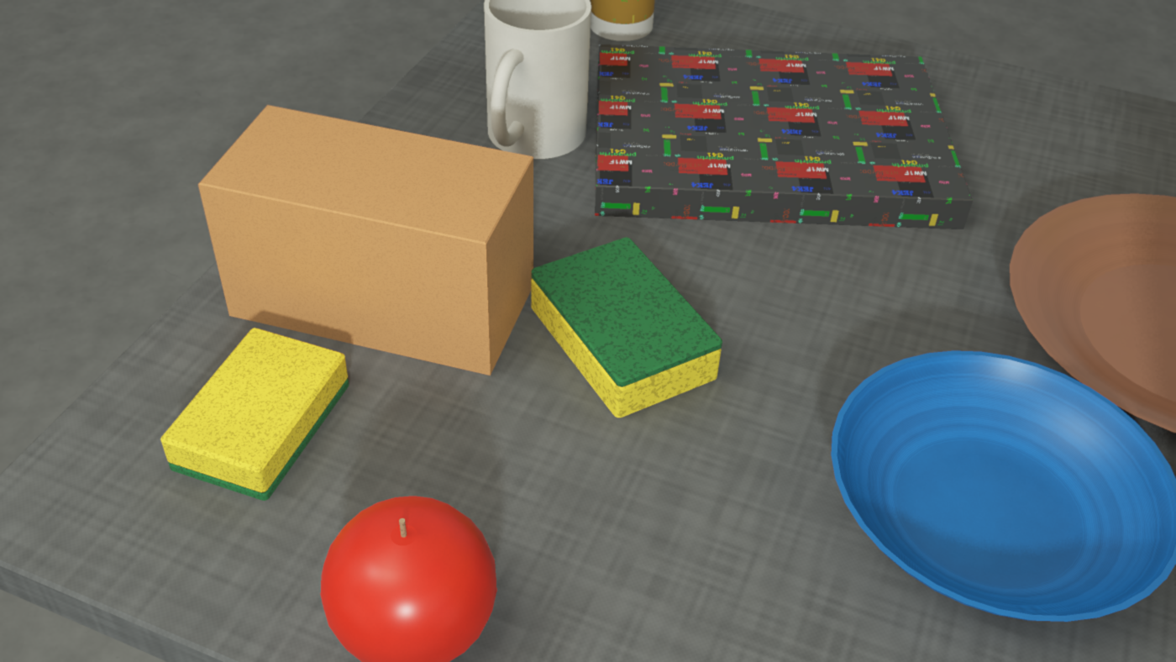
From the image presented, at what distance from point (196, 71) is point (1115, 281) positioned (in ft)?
5.924

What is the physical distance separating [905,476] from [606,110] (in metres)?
0.349

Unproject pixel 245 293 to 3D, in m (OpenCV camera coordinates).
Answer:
(-0.201, -0.022, 0.699)

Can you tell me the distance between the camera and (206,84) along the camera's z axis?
213.7 cm

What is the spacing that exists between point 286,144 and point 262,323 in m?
0.110

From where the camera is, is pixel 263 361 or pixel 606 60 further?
pixel 606 60

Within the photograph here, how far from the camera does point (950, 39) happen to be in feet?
7.676

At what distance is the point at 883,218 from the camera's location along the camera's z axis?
79.6 cm

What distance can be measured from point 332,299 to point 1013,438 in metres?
0.389

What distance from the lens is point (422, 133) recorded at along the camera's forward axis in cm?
86.3

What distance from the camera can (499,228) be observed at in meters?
0.640

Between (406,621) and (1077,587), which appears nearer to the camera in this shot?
(406,621)

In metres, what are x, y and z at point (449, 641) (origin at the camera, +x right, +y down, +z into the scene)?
(-0.060, 0.134, 0.515)

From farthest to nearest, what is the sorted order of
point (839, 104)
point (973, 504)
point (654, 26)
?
point (654, 26), point (839, 104), point (973, 504)

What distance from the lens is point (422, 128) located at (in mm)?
867

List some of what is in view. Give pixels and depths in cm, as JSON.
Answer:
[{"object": "bowl", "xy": [1006, 485], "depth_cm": 63.7}, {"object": "mug", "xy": [537, 75], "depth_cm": 79.8}]

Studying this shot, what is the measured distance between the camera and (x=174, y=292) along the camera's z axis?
173.7 centimetres

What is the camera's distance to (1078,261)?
30.22 inches
